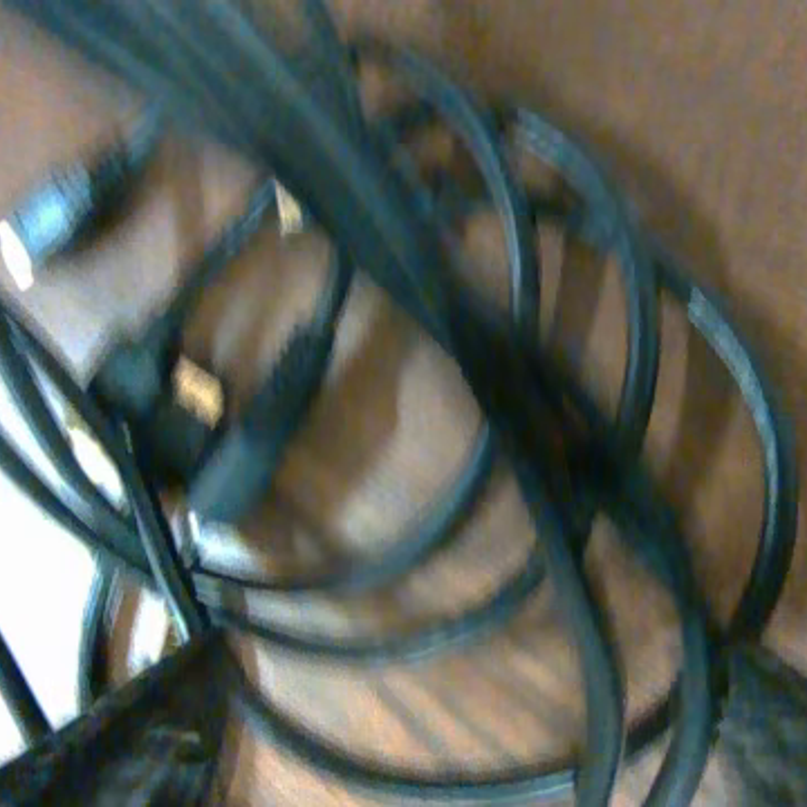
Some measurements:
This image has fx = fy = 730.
> How far ahead of the fingertips is the small plug seen at (70, 205), measured along the gripper's pointing direction?
about 11.0 centimeters
> How much should the claw move across and up or down to aim at the small plug seen at (70, 205)?
10.3 centimeters left, 4.1 centimeters up
